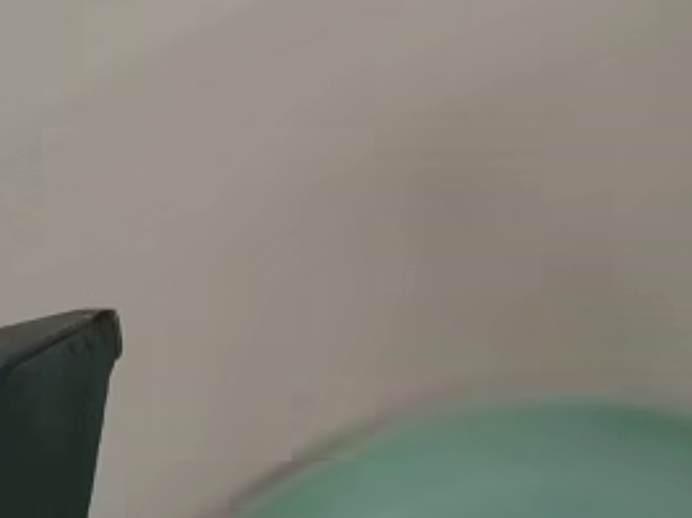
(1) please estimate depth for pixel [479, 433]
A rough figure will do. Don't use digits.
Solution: twenty-two centimetres
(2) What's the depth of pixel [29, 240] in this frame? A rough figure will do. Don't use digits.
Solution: twenty-eight centimetres
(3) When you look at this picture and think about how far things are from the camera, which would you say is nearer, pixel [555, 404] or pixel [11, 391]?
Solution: pixel [11, 391]
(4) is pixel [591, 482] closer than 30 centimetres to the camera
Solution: yes
